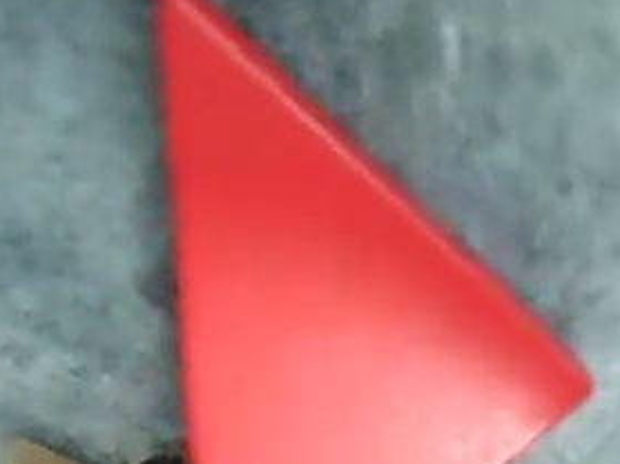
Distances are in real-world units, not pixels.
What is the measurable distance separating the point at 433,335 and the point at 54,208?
0.046 meters

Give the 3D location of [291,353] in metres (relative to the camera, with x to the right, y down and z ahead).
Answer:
(-0.002, 0.014, 0.114)

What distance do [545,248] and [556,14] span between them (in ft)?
0.091

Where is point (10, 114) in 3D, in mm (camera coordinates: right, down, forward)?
(-33, -13, 111)

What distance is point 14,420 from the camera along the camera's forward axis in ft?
0.438

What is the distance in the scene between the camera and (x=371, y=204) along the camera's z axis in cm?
10.7

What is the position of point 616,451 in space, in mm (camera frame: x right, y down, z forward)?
(41, 29, 136)

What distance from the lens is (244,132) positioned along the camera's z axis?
10.3 centimetres

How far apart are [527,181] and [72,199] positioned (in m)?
0.052

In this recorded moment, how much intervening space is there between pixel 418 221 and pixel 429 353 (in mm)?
16

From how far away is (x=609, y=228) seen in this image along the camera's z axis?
119 millimetres

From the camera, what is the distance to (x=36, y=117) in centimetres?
11.1

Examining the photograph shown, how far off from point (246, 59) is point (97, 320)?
43mm

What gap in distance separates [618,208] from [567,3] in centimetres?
2.5

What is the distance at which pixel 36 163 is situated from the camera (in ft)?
0.375

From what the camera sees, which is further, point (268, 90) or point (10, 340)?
point (10, 340)

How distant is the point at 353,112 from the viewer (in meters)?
0.111

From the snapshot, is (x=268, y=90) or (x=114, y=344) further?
(x=114, y=344)

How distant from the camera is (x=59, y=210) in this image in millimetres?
117

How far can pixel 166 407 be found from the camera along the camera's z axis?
13.2cm
